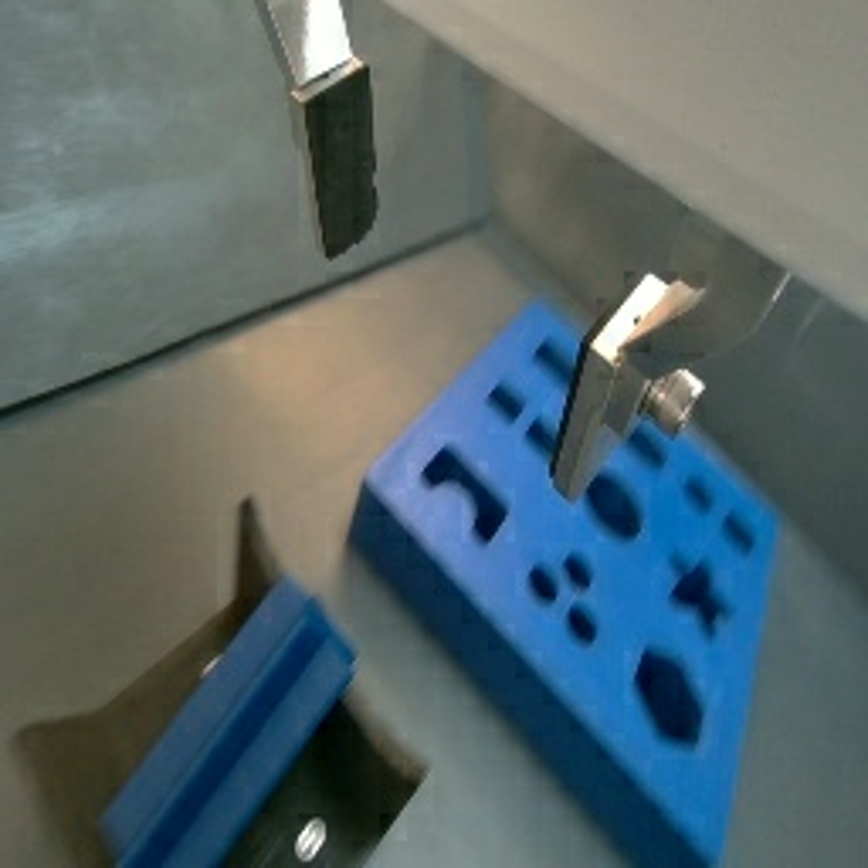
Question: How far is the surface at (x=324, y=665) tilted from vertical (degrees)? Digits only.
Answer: 55

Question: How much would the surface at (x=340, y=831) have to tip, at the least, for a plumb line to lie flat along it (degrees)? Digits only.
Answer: 90

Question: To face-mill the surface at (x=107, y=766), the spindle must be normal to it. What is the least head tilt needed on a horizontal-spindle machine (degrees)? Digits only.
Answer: 39

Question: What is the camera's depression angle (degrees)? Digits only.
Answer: 44

